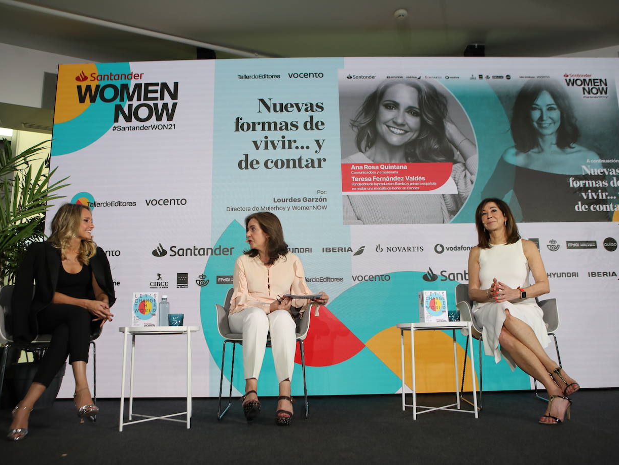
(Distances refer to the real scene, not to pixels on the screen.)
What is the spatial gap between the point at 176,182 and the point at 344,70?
1.78m

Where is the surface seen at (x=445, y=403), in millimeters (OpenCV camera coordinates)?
(923, 1160, 3327)

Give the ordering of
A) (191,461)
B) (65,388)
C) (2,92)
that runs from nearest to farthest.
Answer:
(191,461) → (65,388) → (2,92)

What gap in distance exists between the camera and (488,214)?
3178 millimetres

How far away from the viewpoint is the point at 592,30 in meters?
4.73

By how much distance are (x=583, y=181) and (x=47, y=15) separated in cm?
495

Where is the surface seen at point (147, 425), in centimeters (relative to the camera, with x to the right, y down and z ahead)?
(-87, 104, 263)

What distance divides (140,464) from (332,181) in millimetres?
2749

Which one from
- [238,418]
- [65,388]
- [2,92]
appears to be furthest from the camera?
[2,92]

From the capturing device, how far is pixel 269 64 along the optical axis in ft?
14.4

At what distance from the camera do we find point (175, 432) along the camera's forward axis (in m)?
2.46

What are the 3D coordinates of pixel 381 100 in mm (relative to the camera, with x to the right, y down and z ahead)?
(636, -1155, 4290)

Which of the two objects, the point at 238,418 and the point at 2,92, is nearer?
the point at 238,418

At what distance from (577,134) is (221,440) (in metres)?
3.86

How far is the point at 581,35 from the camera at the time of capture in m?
4.83

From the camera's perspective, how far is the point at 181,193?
4.13 meters

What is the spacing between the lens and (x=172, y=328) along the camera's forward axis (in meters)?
2.61

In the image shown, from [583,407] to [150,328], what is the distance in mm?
2605

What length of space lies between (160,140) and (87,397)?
238 centimetres

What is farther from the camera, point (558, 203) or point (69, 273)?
point (558, 203)

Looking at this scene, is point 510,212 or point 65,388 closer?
point 510,212

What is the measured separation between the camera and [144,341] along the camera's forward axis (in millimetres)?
3886

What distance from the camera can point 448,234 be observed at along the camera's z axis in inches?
159
